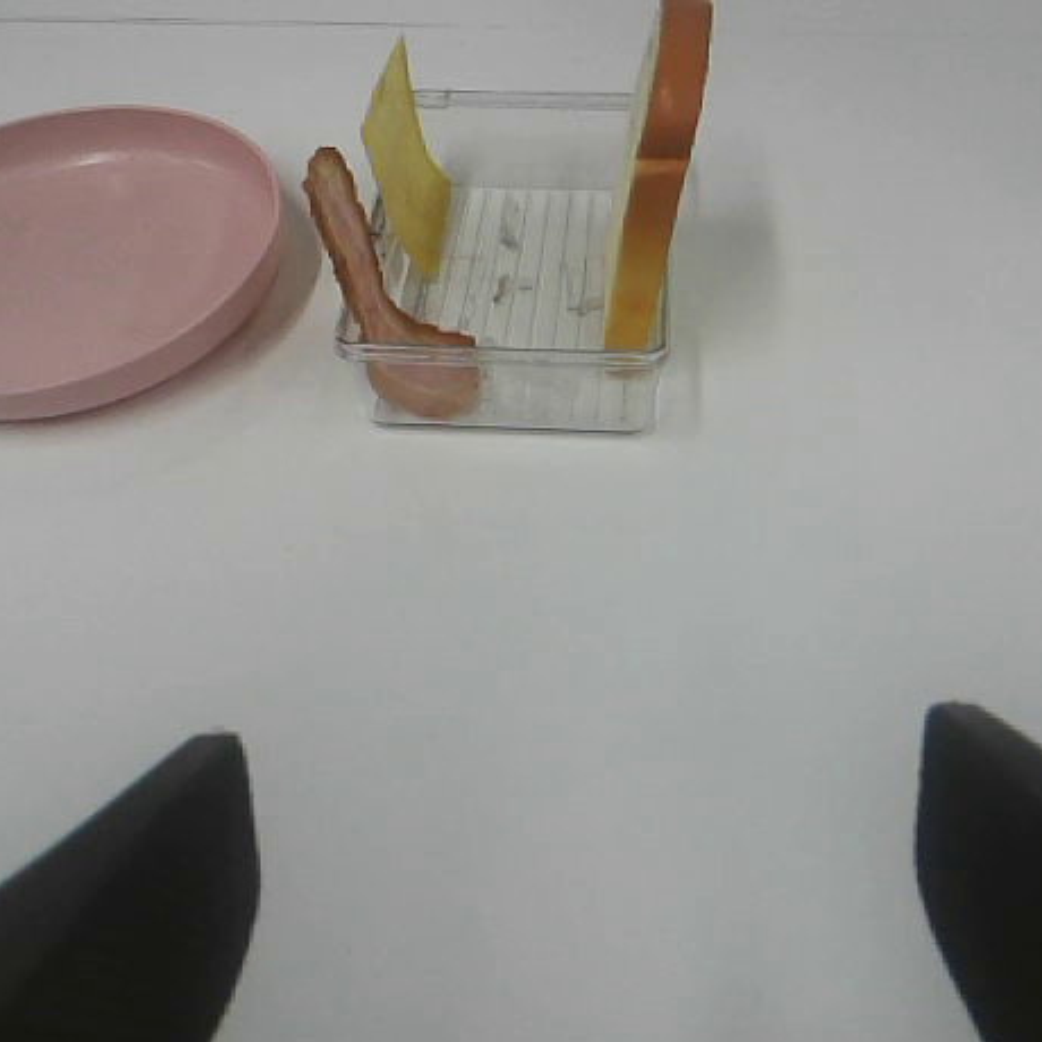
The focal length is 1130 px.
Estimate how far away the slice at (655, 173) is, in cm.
41.1
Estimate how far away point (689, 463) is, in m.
0.466
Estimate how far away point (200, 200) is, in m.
0.574
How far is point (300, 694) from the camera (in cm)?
39.9
